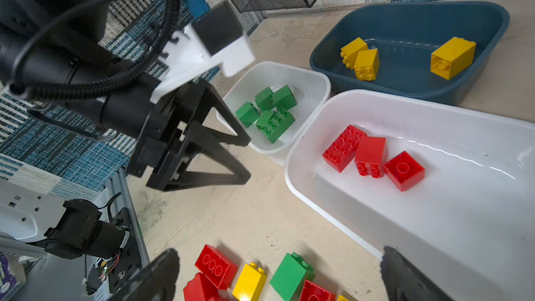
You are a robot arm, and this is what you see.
In the left-right direction, the blue tub near <405, 22> is displaced from the claw by twenty-two centimetres to the right.
Along the gripper's pointing direction, the blue tub near <405, 22> lies ahead of the fingertips by thirty-four centimetres.
Viewed through the wrist-mounted camera, the blue tub near <405, 22> is displaced vertically from the gripper's boresight by ten centimetres up.
